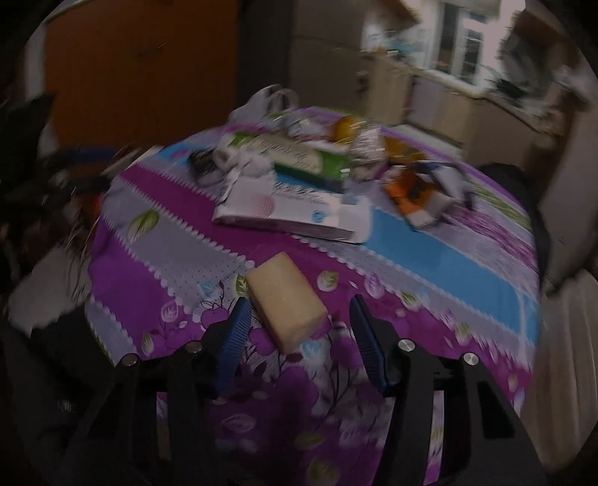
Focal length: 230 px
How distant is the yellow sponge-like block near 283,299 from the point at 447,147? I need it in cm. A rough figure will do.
296

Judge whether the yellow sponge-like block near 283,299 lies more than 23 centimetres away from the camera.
No

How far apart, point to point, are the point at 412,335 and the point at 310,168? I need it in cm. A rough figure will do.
18

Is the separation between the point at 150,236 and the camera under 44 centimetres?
Yes

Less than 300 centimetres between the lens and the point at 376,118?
Yes

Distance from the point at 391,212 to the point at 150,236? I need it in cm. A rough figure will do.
24

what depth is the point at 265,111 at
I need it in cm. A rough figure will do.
70

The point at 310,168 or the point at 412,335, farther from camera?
point at 310,168

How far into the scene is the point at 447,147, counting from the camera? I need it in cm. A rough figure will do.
215

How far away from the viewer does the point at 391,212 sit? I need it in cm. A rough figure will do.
22

